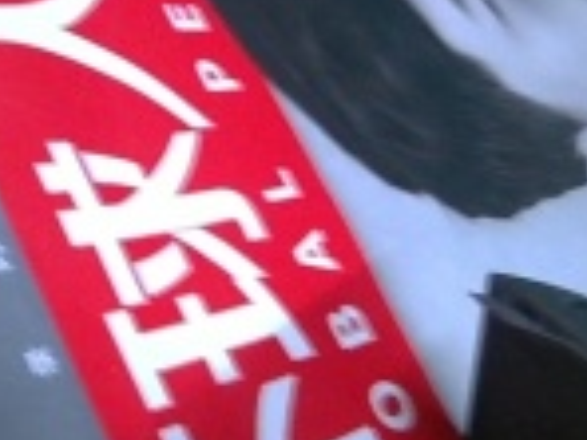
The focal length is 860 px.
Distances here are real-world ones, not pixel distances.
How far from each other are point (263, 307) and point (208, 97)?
27 millimetres

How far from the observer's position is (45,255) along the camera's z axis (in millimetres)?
76

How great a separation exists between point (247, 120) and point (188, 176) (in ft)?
0.047

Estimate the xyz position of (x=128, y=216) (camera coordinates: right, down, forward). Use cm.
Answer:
(-1.7, 0.0, 8.5)

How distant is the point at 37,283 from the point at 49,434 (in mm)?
14

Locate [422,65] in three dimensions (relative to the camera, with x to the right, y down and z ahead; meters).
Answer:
(0.021, -0.026, 0.156)

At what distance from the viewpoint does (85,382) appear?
0.239ft

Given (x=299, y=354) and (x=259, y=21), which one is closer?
(x=299, y=354)

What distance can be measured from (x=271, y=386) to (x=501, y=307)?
0.027m

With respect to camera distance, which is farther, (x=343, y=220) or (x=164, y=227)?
(x=343, y=220)

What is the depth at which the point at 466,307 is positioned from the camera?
0.118 m

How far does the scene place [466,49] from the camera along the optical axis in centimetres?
17.3

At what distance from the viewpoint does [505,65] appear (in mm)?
179

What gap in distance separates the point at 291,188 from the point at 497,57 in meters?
0.089

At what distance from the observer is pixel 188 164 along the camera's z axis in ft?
0.311

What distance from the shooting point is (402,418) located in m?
0.097

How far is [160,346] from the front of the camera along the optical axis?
8.0cm

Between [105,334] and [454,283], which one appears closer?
[105,334]

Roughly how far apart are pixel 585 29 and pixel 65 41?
0.149m

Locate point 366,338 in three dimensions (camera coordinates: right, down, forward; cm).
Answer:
(0.8, 1.4, 10.0)

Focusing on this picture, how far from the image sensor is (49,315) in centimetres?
7.4
